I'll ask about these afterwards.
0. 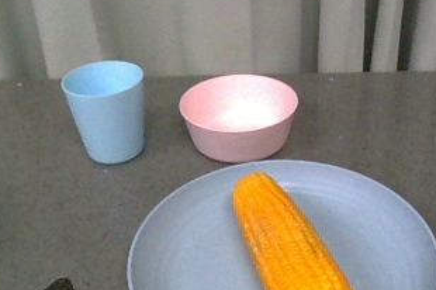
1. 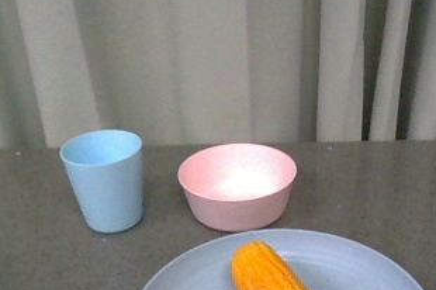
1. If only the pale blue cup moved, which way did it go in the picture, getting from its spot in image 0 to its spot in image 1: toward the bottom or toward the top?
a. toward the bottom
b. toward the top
a. toward the bottom
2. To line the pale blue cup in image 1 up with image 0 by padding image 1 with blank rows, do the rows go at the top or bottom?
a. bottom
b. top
a. bottom
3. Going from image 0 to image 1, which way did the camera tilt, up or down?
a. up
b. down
a. up
